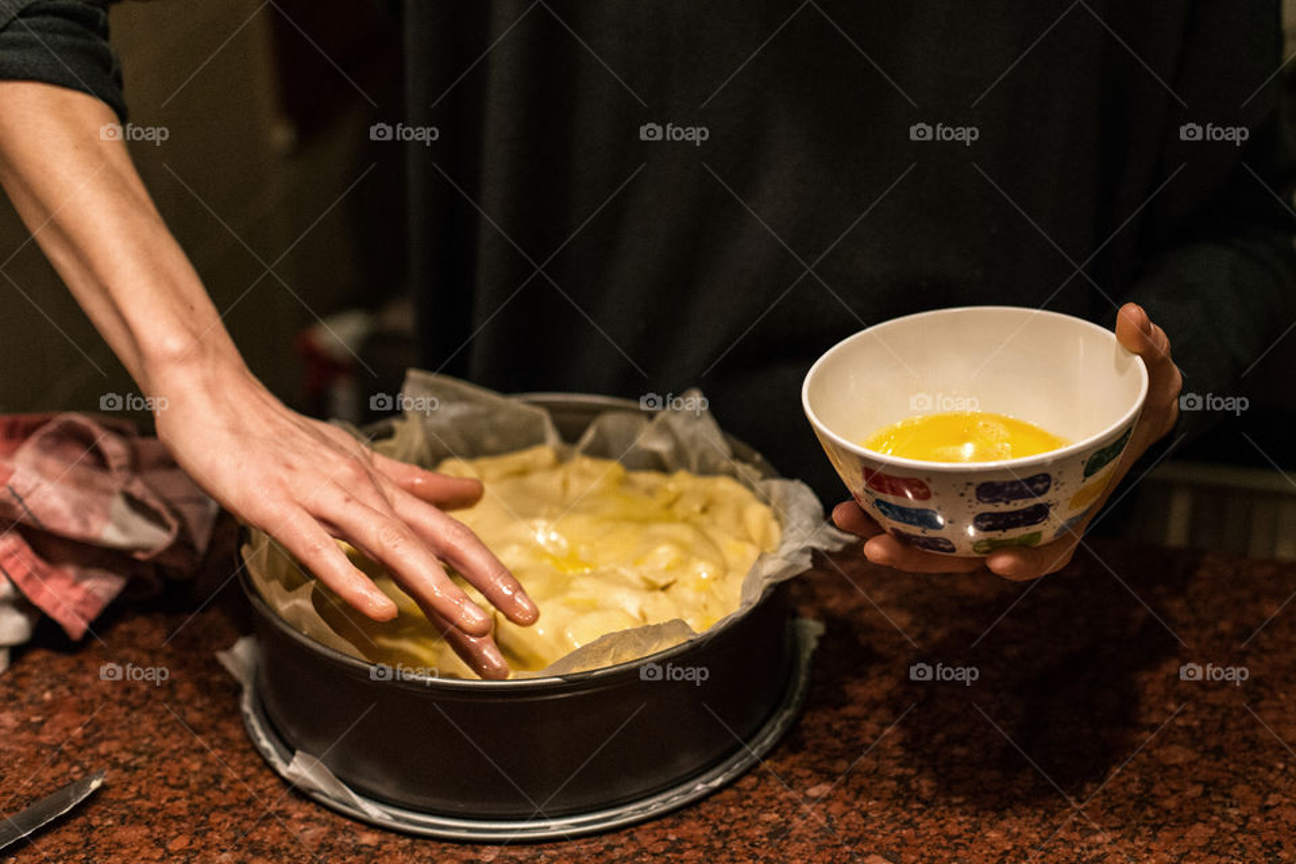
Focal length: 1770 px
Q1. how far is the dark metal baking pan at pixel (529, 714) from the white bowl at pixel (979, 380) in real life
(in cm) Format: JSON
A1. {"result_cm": 24.6}

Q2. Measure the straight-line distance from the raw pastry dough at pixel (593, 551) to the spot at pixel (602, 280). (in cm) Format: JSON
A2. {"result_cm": 17.1}

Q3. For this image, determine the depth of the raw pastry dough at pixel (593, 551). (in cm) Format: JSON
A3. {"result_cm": 88.8}

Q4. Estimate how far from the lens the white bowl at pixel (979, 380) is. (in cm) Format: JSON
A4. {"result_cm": 78.5}

